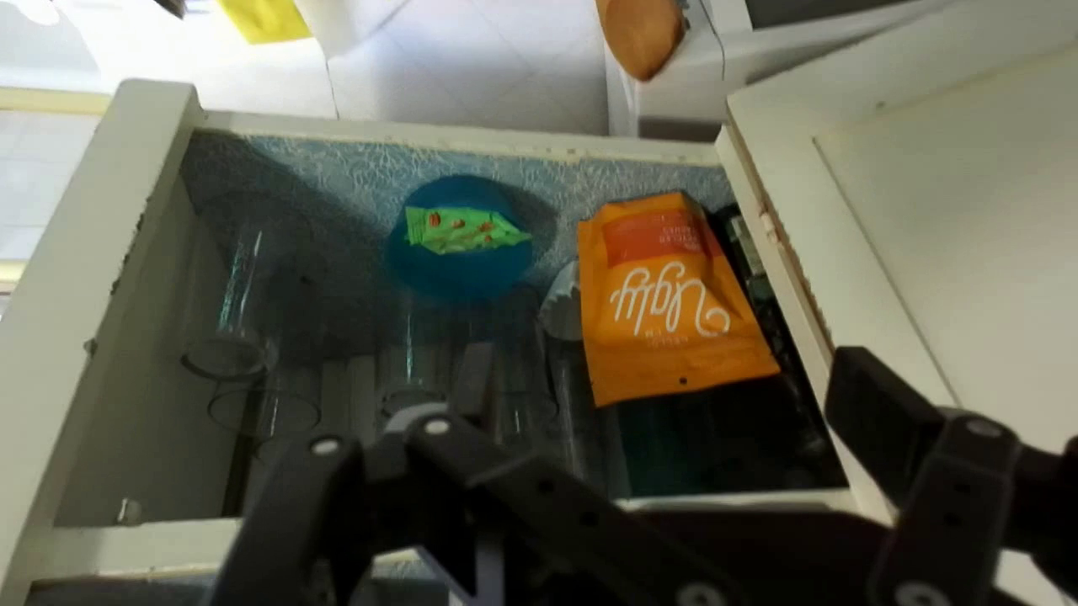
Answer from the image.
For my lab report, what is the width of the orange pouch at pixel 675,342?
about 12.8 cm
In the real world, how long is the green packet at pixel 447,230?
about 9.2 cm
